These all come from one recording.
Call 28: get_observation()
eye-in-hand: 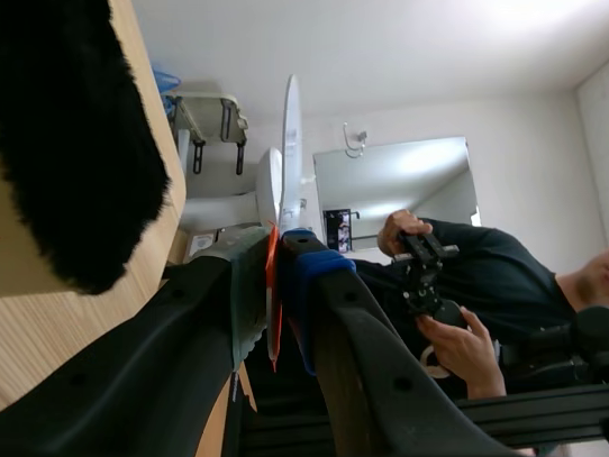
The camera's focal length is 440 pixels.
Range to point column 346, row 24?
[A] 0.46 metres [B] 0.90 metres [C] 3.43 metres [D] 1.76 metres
[D] 1.76 metres

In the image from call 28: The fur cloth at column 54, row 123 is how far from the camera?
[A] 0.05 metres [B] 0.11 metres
[B] 0.11 metres

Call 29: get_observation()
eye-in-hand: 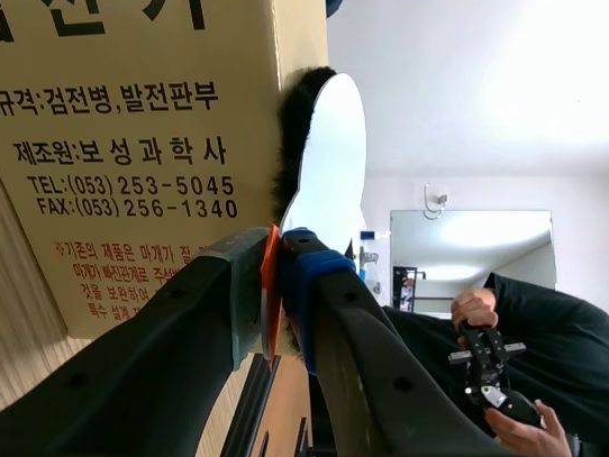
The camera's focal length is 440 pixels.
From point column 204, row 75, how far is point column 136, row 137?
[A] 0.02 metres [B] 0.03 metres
[B] 0.03 metres

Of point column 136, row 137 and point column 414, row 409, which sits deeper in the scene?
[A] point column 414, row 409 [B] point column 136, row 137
[B] point column 136, row 137

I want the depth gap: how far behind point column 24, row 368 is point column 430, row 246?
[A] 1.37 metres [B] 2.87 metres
[B] 2.87 metres

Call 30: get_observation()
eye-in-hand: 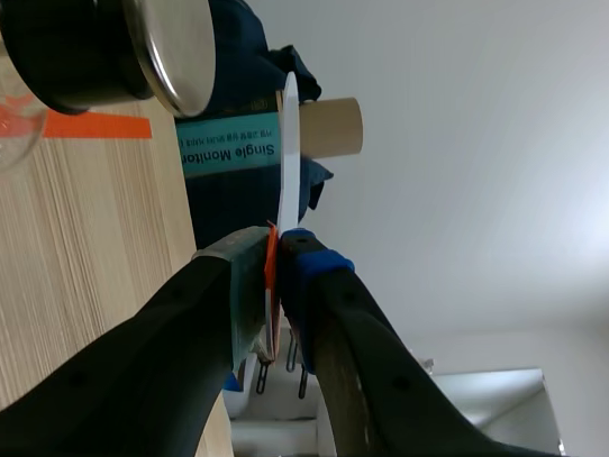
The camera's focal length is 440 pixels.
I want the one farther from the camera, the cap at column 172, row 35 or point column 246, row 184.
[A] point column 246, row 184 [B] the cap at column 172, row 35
[A] point column 246, row 184

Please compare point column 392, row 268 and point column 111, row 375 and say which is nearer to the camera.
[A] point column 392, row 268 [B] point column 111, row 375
[B] point column 111, row 375

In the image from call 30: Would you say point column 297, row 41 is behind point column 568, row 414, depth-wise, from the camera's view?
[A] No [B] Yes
[A] No

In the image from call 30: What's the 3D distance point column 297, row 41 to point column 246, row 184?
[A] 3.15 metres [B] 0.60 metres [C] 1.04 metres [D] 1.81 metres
[B] 0.60 metres

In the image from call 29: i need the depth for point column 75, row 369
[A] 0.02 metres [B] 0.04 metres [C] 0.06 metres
[C] 0.06 metres

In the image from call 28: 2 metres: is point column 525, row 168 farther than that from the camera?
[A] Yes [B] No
[A] Yes

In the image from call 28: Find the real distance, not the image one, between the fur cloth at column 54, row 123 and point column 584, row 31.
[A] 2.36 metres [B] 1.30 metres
[A] 2.36 metres

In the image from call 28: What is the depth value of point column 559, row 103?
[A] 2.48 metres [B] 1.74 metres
[A] 2.48 metres

